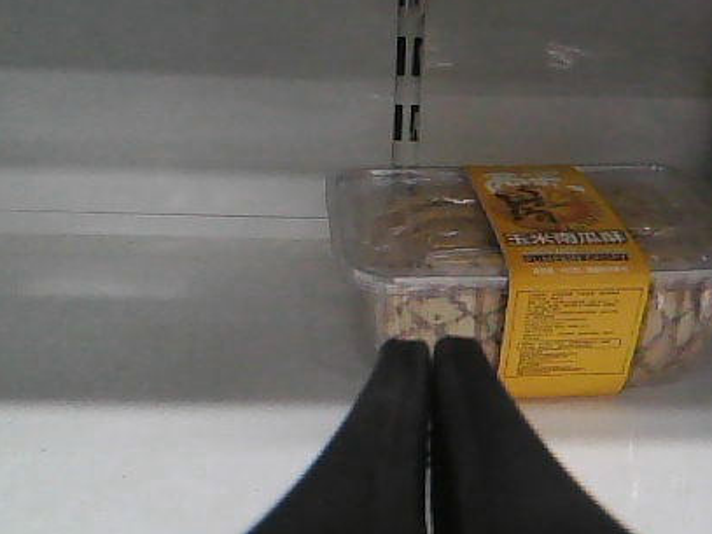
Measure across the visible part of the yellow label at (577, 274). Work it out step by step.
True size ~ 7.4 cm
Edges: (510, 285), (646, 263)
Size in the image = sqrt((646 - 510)**2 + (285 - 263)**2) = 138 px
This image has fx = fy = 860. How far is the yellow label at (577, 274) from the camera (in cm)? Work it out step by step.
Distance = focal length * true size / size in the image = 860 * 7.4 / 138 = 46.1 cm
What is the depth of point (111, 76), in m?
0.603
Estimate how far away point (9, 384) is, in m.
0.476
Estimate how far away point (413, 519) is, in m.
0.075
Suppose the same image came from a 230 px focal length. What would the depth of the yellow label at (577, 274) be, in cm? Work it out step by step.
Distance = focal length * true size / size in the image = 230 * 7.4 / 138 = 12.3 cm
